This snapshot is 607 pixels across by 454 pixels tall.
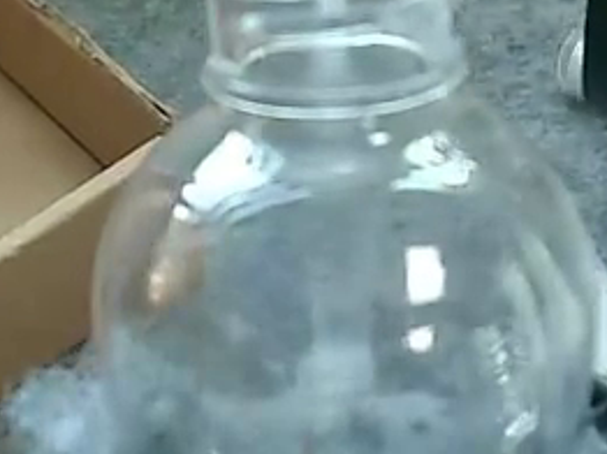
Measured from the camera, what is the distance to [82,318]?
23.1cm

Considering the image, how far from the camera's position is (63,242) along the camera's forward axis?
212mm

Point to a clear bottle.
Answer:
(330, 323)

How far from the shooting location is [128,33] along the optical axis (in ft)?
1.03

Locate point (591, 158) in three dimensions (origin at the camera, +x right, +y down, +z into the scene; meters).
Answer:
(0.070, -0.017, 0.263)

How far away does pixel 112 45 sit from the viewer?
31.1 cm

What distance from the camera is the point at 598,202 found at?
0.25 meters

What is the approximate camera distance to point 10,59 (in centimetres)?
29.0

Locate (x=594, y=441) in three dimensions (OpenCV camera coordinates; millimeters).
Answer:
(30, 22, 110)

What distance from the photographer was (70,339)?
0.764ft

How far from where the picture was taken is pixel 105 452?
11.5 cm
